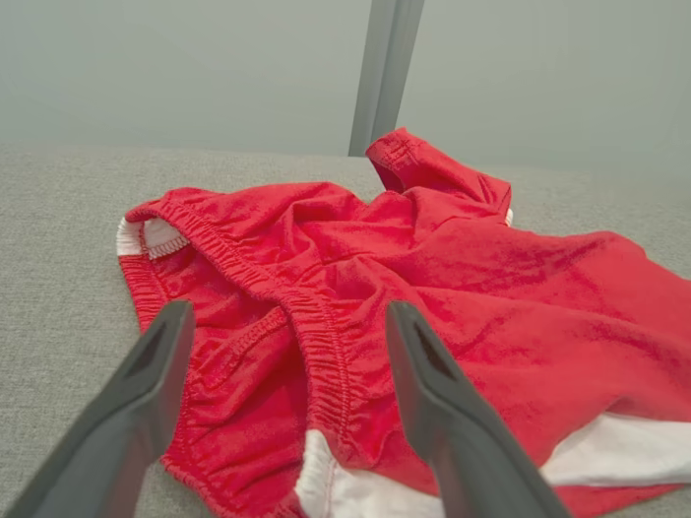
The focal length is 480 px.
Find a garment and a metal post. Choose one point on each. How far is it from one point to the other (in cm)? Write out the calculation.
Garment: pixel (649, 390), depth ≈ 19.5 cm
Metal post: pixel (386, 23), depth ≈ 60.0 cm
Difference across the image ≈ 38.3 cm
Depth difference = 60.0 - 19.5 = 40.5 cm
Straight-line distance = √(difference across the image² + depth difference²) = √(38.3² + 40.5²) = 55.7 cm
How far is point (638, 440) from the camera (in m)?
0.186
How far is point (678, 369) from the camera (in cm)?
20.4
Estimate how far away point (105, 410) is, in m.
0.079
